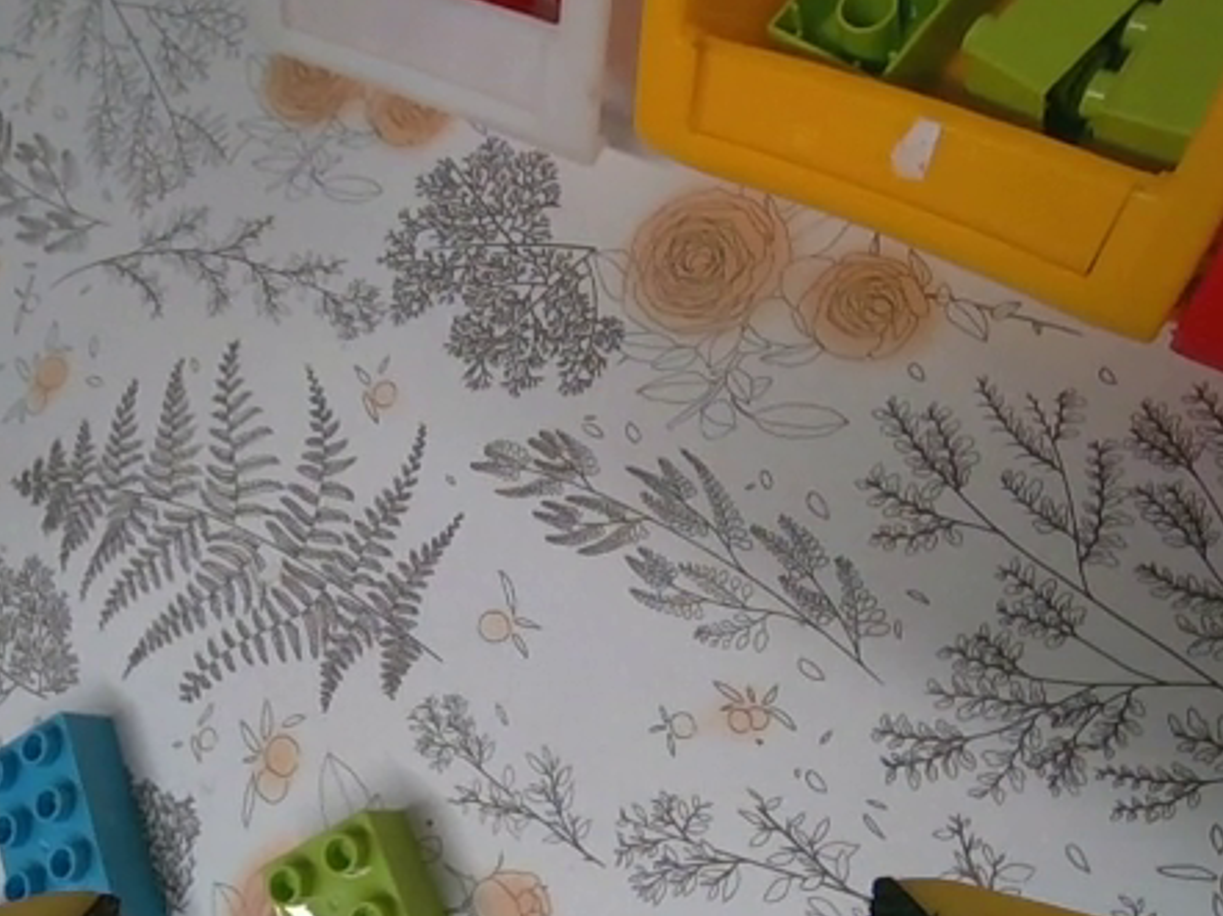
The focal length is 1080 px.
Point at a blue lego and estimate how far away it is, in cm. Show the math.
Position in the image: (67, 831)
Endpoints: (0, 859), (139, 818)
Apparent size = sqrt((139 - 0)^2 + (859 - 818)^2) = 145 px
Actual size ≈ 3.7 cm
Depth = focal length * actual size / apparent size = 1080 * 3.7 / 145 = 27.6 cm
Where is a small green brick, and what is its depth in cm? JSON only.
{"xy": [355, 900], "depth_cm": 24.4}
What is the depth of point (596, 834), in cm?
24.5
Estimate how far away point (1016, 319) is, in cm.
23.5
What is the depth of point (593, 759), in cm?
24.9
